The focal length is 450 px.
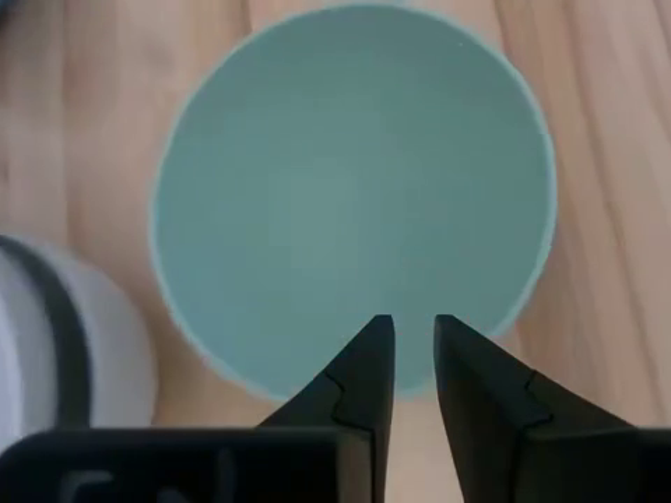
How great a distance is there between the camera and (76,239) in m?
0.29

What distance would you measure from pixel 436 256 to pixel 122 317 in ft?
0.49

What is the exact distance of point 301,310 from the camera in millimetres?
193

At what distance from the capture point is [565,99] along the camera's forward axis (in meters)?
0.21

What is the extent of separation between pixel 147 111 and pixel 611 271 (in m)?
0.28

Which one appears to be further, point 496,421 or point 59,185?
point 59,185

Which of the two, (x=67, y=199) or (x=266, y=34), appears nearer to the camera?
(x=266, y=34)

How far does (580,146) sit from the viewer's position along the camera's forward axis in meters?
0.20

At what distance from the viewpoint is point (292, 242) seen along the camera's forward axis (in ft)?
0.67

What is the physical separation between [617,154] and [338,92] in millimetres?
130

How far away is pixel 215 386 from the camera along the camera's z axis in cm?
24.4

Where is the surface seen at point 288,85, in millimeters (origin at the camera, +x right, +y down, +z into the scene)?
(-19, -68, 189)

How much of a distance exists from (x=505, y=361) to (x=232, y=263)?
0.447 feet

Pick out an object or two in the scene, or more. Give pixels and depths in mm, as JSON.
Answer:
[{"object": "mint green bowl", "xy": [352, 197], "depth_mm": 205}]

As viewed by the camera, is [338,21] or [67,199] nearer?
[338,21]

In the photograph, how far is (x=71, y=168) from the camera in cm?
30.2

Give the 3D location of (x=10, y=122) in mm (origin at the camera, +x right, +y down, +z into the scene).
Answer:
(-219, -88, 326)

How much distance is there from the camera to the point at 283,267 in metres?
0.20
